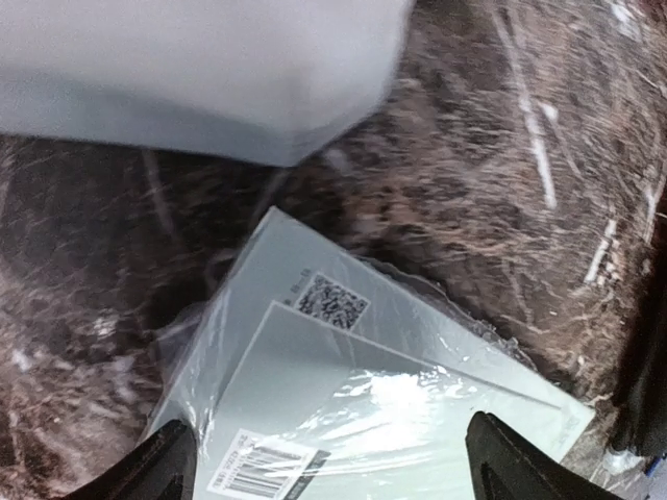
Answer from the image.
- How far does the barcoded cover at x=365, y=396 sit from the gripper fingertips? (in centimetres) Round it.
- ~3 centimetres.
- For the pale pouch at x=188, y=73, what's the left/right correction for the gripper? (in centimetres) Round it.
- Left: 3 centimetres.
